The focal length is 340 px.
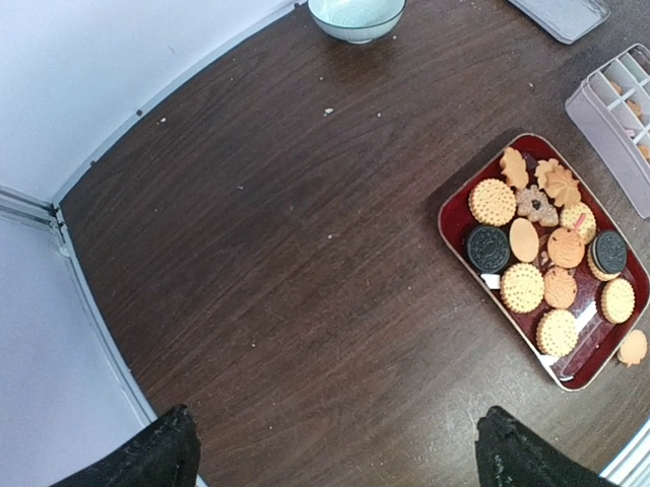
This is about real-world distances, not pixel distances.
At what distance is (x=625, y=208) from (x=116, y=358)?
0.644 meters

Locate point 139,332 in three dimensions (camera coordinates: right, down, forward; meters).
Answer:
(-0.219, 0.089, 0.338)

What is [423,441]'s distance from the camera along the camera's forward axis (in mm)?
290

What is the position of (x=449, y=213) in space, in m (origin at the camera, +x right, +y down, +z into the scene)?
(0.111, -0.039, 0.315)

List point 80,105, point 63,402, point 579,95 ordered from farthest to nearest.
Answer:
point 80,105, point 579,95, point 63,402

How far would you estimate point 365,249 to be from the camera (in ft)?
1.071

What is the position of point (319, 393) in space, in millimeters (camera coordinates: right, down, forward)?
(-14, 133, 309)

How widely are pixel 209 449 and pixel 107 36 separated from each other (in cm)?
48.0

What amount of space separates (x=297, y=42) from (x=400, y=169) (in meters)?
0.221

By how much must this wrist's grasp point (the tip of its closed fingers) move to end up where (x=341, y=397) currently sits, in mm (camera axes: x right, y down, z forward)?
(7, 83, 213)

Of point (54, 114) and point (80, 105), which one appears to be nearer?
point (54, 114)

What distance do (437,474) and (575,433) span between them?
15.9cm

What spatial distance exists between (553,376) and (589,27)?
496 mm

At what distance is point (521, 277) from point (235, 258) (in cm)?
28.3

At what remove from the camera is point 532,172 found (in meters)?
0.310

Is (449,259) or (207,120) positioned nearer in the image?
(449,259)

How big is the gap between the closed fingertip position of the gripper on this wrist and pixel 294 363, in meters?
0.232

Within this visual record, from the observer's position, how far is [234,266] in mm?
338

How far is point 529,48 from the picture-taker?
1.132 ft

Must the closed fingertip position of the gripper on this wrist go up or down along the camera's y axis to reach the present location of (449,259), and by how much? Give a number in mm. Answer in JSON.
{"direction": "up", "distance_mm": 48}

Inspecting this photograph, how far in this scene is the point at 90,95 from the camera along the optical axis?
0.329m

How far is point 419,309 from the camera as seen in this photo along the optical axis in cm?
31.2

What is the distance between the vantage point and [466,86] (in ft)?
1.127

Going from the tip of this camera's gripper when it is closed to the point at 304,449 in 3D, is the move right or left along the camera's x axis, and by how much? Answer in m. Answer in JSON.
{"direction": "left", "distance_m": 0.030}

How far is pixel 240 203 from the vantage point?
1.142ft

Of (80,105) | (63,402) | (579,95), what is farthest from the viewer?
(80,105)

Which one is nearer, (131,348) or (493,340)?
(493,340)
